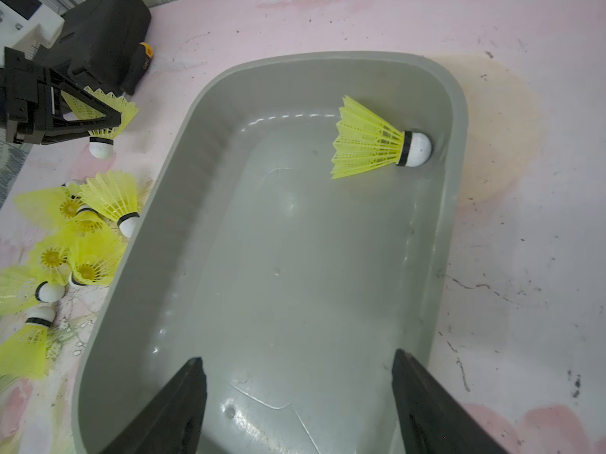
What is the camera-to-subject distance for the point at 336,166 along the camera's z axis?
0.724ft

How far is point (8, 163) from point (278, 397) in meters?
0.734

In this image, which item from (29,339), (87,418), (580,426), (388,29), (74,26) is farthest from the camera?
(74,26)

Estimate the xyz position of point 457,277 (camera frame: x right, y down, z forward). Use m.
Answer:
(0.115, 0.035, 0.198)

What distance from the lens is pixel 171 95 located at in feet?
1.307

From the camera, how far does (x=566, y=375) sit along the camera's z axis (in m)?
0.164

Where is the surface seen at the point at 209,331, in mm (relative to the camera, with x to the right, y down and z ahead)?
(-93, 96, 257)

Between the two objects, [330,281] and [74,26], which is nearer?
[330,281]

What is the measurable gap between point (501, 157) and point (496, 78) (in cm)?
7.3

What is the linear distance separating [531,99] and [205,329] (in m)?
0.345

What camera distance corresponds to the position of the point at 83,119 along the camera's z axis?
1.040ft

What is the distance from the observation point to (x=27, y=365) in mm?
308

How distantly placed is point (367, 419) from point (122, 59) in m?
0.585

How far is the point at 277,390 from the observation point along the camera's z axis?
0.714ft

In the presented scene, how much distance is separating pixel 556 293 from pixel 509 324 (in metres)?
0.035

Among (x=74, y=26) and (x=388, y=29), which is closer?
(x=388, y=29)

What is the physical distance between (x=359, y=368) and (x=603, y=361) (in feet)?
0.474

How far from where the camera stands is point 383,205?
0.745ft

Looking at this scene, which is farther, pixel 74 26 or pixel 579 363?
pixel 74 26

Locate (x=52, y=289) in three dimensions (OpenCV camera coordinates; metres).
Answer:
(-0.338, 0.079, 0.343)

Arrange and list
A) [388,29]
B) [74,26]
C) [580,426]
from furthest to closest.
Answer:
[74,26], [388,29], [580,426]

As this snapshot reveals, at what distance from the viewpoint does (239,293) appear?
0.256m

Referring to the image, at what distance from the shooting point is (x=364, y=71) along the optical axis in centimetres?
21.5
